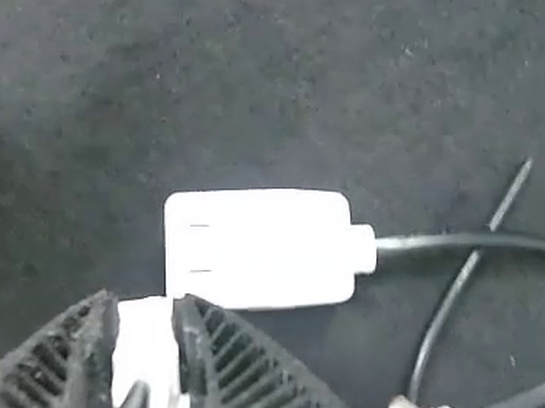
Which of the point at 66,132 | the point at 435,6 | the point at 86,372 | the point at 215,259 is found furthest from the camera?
the point at 435,6

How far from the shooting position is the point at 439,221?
203 mm

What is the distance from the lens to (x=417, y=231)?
201 mm

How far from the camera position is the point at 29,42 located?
0.200 meters

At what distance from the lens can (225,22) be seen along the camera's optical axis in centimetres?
20.8

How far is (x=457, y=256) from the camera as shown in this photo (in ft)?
0.660

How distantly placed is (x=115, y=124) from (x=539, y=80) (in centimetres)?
13.0

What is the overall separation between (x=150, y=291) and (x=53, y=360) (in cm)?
8.1

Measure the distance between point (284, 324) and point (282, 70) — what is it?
7.8cm

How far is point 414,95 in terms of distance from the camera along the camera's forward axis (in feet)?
0.688

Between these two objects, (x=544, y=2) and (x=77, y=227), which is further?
(x=544, y=2)

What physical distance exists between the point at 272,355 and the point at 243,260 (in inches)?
2.50

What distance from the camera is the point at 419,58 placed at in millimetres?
212

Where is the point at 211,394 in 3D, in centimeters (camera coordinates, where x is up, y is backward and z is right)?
(-3.0, -10.3, -1.0)

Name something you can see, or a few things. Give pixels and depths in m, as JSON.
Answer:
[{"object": "white rectangular outlet socket", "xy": [259, 247], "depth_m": 0.174}, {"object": "small white two-prong plug", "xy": [147, 356], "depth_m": 0.124}]

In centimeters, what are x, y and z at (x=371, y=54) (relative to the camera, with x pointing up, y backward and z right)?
(4.6, -21.1, 3.0)

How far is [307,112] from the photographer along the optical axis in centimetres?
20.5
